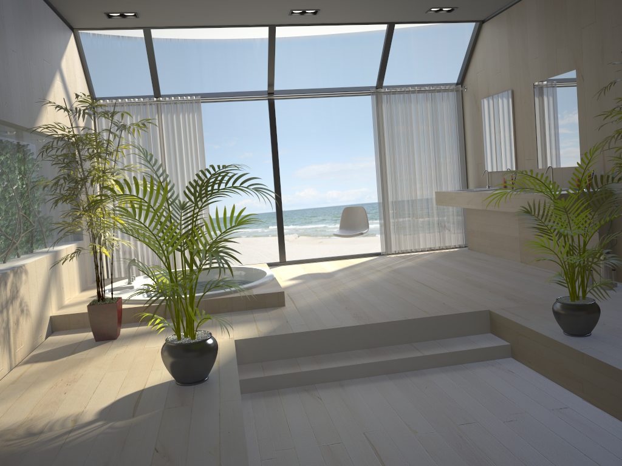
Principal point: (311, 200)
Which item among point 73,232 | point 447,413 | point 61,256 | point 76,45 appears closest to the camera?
point 447,413

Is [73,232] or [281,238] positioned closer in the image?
[73,232]

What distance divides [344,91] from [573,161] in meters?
2.85

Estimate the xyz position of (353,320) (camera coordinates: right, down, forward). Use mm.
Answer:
(309, 860, 3874)

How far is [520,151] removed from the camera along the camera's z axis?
5.76 m

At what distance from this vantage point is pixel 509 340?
3645 millimetres

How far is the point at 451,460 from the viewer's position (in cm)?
240

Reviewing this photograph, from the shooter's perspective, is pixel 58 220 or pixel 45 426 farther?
pixel 58 220

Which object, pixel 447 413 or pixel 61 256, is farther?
pixel 61 256

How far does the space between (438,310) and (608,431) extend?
1522 mm

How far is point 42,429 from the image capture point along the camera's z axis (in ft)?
7.87

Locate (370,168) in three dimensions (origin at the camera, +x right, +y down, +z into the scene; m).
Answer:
(1.87, -1.00, 16.96)

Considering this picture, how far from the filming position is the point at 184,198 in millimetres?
6319

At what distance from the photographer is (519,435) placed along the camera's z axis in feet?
8.47

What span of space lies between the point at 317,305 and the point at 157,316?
1.83 meters

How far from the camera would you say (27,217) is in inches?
156

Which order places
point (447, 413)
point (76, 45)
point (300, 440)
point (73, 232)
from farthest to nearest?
point (76, 45)
point (73, 232)
point (447, 413)
point (300, 440)

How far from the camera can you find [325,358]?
11.8ft

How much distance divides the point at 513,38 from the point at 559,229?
3.26m

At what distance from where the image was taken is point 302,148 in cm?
1695

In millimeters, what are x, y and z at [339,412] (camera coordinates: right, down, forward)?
(156, 1172, 2975)

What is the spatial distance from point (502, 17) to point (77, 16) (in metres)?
4.42

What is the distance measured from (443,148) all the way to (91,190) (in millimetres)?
4230
